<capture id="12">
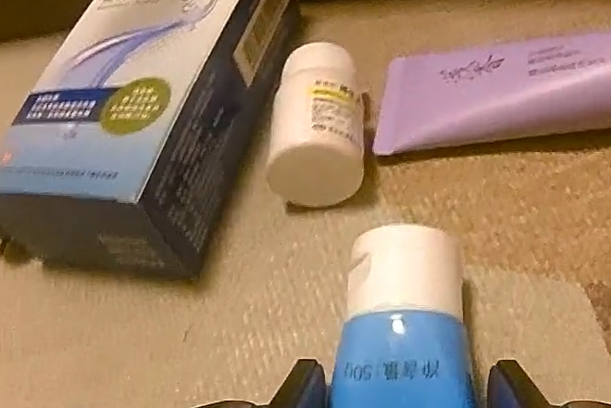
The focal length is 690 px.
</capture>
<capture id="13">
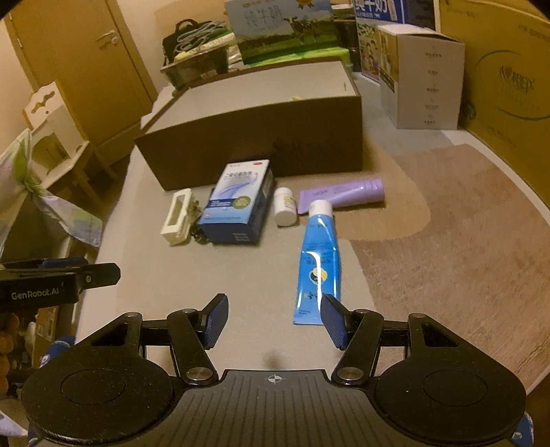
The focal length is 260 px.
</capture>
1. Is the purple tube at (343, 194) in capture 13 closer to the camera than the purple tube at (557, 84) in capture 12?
no
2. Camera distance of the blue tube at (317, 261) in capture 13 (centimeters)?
26.3 centimetres
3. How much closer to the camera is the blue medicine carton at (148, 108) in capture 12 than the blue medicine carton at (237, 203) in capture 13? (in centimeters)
12.1 centimetres
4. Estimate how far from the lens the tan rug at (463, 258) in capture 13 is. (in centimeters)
23.0 centimetres
